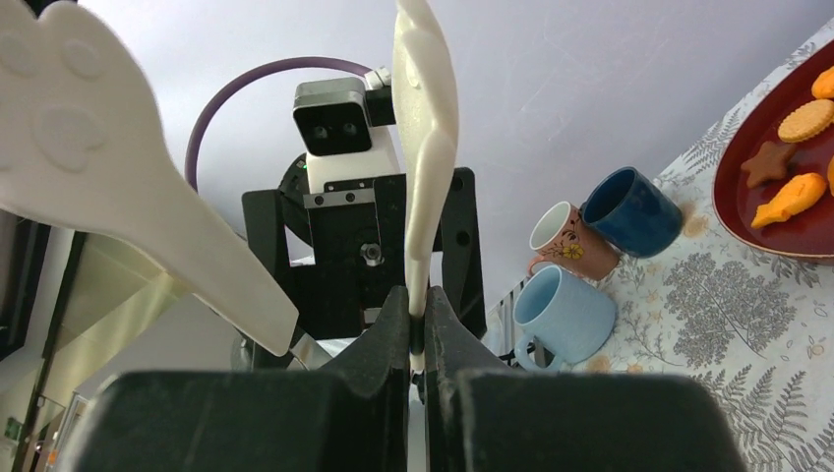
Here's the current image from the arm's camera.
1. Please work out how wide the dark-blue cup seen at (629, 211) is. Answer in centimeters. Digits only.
11.5
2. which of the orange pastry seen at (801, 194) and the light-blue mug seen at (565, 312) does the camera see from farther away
light-blue mug
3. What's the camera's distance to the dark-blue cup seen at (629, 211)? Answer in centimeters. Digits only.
49.6
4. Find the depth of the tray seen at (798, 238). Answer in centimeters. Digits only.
36.7
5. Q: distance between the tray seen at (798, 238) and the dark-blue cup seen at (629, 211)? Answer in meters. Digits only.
0.158
